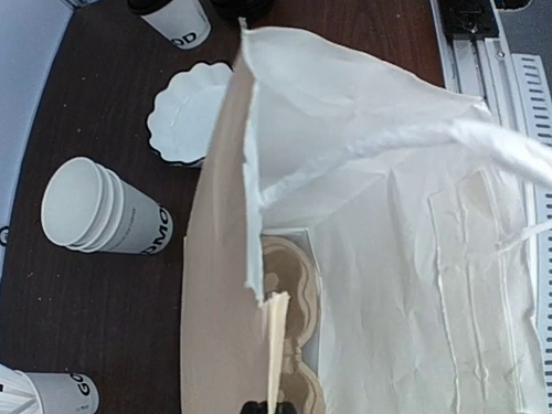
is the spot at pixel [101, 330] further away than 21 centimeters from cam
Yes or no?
yes
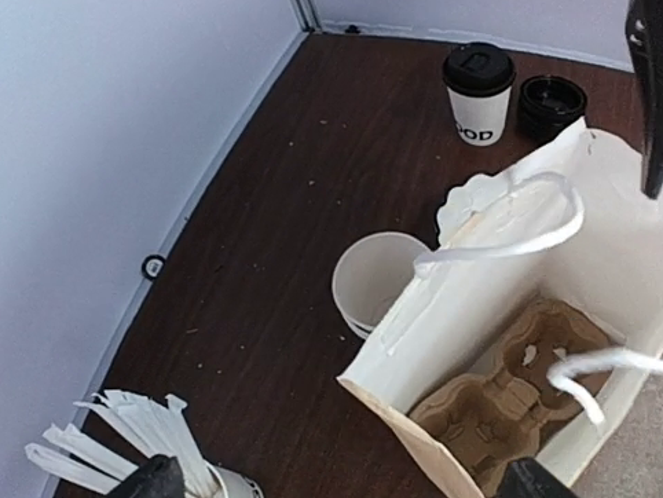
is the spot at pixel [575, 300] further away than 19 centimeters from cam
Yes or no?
yes
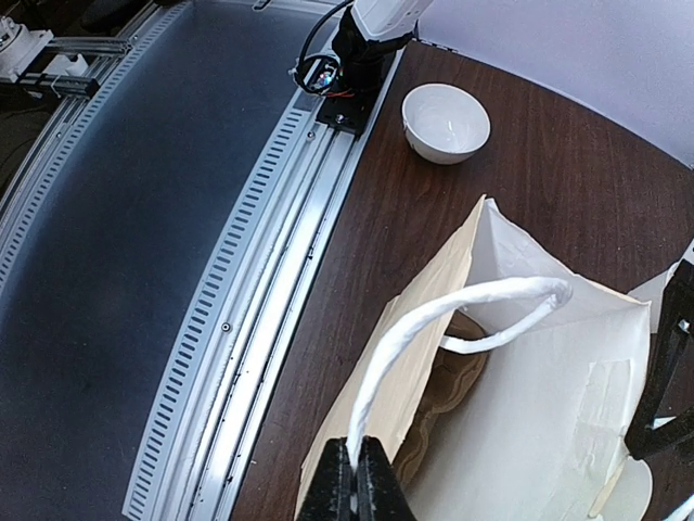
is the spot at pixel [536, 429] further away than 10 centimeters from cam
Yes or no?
yes
